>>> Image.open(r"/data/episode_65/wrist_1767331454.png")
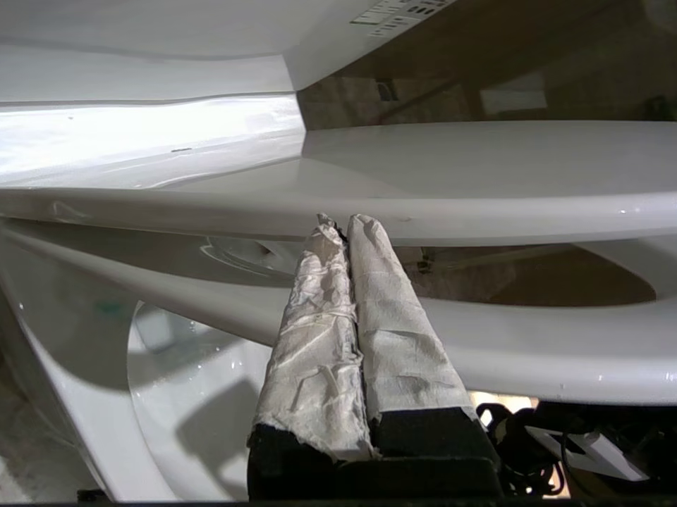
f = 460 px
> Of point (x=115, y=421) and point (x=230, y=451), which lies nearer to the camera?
Point (x=115, y=421)
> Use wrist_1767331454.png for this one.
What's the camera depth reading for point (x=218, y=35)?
36.6 cm
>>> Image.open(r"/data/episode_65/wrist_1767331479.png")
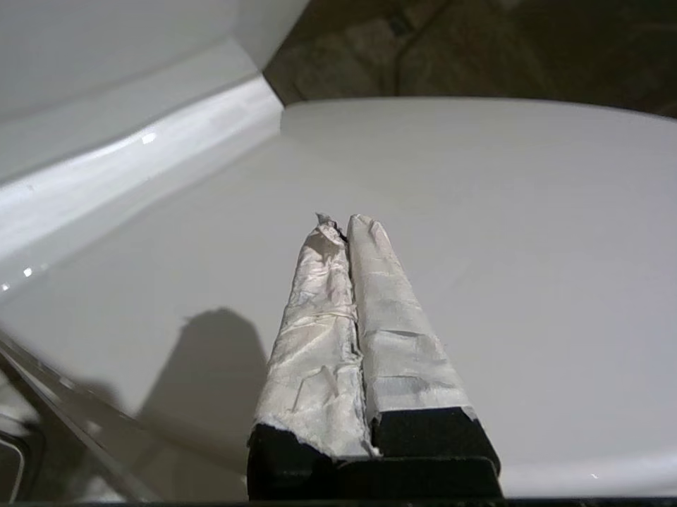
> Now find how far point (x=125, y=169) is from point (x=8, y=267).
14.6 cm
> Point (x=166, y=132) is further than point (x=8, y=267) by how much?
10.1 cm
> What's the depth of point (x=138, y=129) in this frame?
47.4 cm
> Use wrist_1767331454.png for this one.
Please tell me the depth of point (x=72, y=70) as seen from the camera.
34.2 cm
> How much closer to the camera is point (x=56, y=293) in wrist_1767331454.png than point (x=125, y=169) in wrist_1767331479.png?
8.1 cm
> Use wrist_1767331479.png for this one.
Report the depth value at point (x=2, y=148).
34.6 cm
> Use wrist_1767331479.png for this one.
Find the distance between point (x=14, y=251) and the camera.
39.4 cm
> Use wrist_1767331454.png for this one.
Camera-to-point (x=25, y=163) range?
37.5 cm
